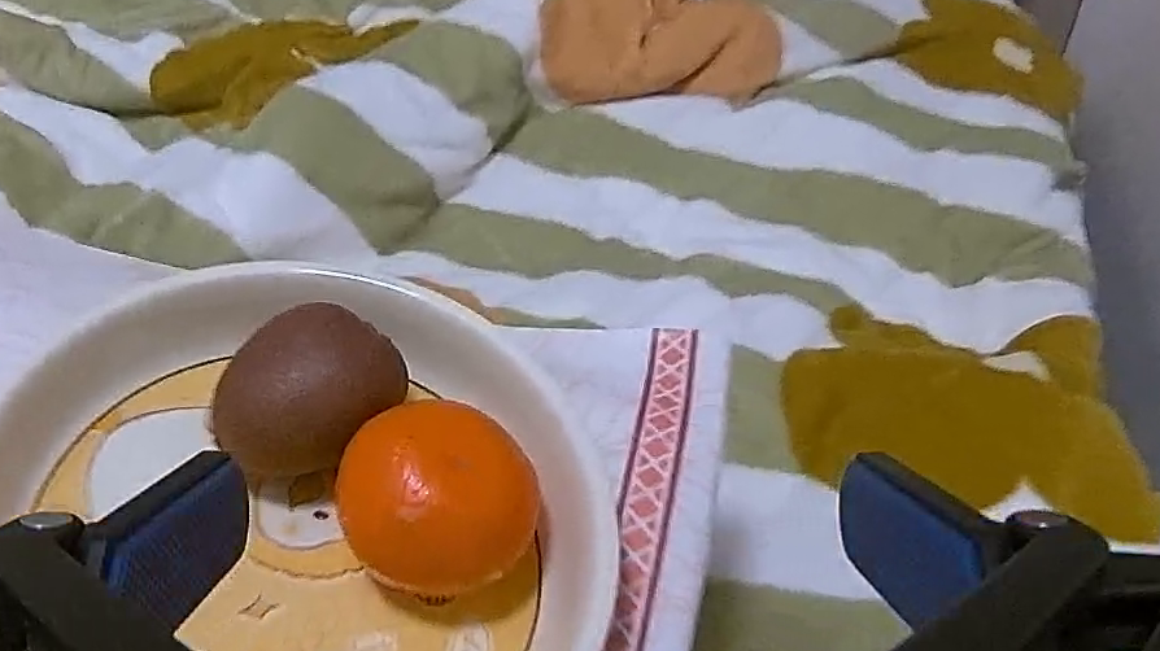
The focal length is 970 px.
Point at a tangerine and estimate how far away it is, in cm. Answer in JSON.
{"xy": [432, 486], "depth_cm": 25.3}
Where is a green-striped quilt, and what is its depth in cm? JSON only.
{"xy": [201, 30], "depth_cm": 78.6}
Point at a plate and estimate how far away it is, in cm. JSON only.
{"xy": [108, 410], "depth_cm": 30.1}
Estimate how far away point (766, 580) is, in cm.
41.7
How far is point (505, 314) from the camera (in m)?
0.57
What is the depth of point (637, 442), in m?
0.32
